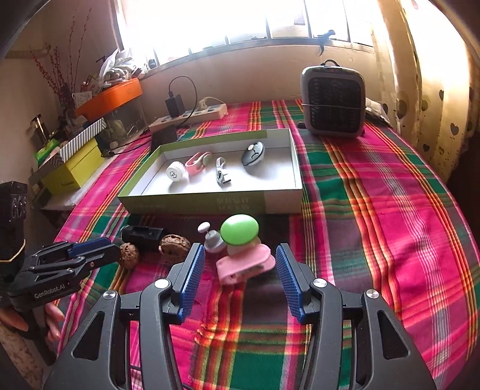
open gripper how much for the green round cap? 33 millimeters.
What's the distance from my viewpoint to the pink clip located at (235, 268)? 139 millimeters.
